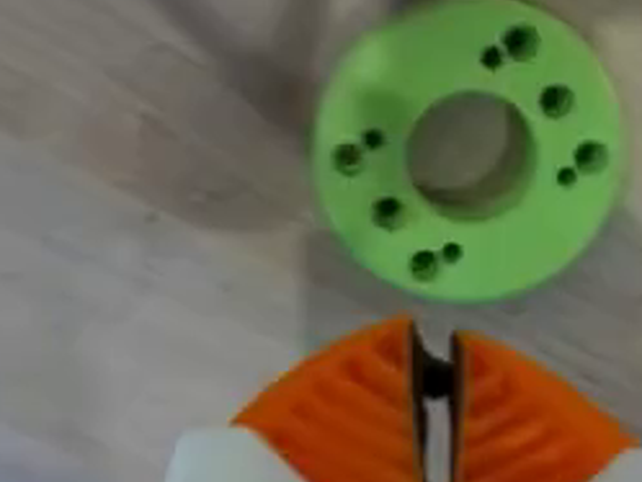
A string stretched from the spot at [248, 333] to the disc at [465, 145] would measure 92 mm.
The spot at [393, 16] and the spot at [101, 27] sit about 83 mm from each other.
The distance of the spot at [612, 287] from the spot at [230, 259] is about 123 mm.
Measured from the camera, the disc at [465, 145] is 283 mm away.
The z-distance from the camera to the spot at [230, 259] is 300 mm.
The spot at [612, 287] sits 299 mm from the camera.
